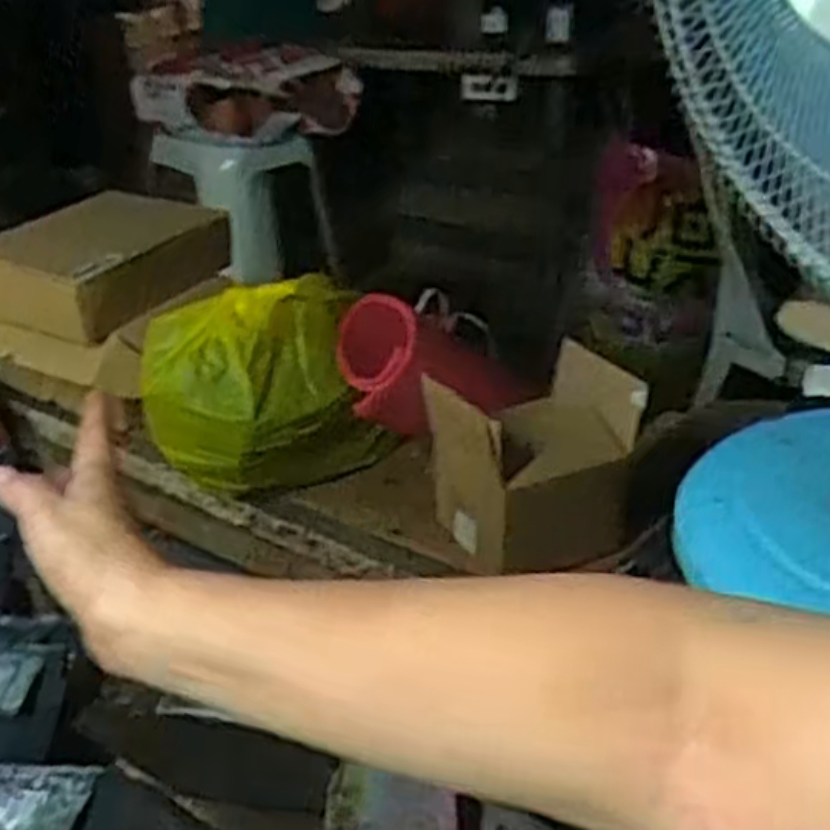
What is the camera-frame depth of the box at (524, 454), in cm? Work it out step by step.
Edge pixels: (569, 339), (567, 568)
True size across the line of sight ≈ 21.3 cm
Apparent size = sqrt((569 - 567)^2 + (568 - 339)^2) = 229 px
Focal length ≈ 1040 px
Distance = focal length * true size / apparent size = 1040 * 21.3 / 229 = 96.7 cm
